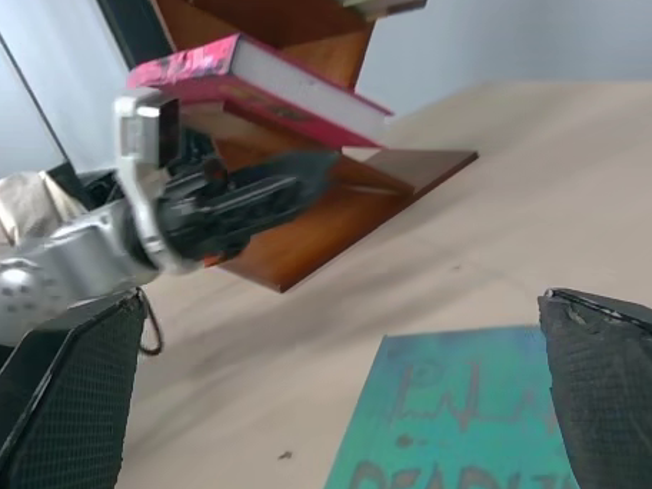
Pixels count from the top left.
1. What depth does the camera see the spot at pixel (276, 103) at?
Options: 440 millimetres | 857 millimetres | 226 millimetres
440 millimetres
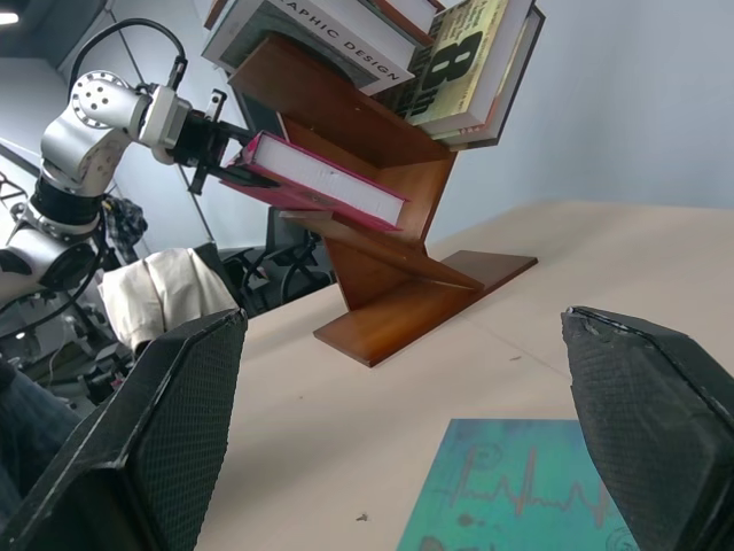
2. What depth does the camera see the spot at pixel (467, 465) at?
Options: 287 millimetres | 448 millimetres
287 millimetres
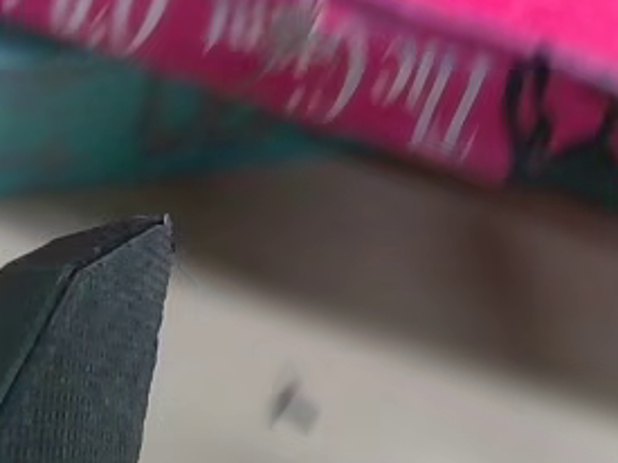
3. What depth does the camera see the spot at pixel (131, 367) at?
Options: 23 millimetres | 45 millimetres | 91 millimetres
91 millimetres
